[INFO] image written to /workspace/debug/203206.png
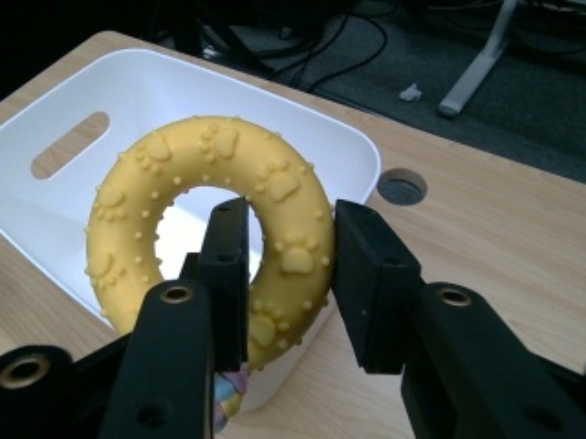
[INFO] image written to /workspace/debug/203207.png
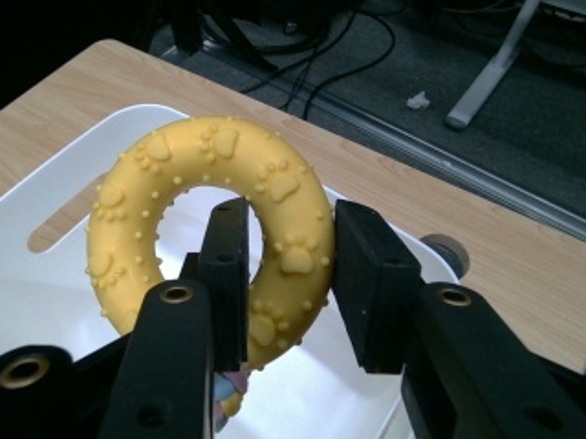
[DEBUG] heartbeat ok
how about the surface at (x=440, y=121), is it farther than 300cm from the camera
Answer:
No
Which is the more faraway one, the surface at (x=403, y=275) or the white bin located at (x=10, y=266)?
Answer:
The white bin located at (x=10, y=266)
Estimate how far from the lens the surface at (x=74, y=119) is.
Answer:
47.1cm
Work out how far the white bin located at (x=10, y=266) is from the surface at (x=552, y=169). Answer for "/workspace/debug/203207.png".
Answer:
139.6cm
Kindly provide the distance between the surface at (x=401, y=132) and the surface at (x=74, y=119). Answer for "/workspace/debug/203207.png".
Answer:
103.3cm
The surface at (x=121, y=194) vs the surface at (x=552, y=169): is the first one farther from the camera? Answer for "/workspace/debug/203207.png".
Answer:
No
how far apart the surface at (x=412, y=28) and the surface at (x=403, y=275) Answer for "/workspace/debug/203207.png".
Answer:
177.2cm
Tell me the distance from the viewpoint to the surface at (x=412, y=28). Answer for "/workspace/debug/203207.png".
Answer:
160.8cm
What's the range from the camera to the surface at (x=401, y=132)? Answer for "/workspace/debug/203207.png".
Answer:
129.0cm
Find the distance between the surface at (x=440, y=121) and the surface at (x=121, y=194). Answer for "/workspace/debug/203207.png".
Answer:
139.0cm
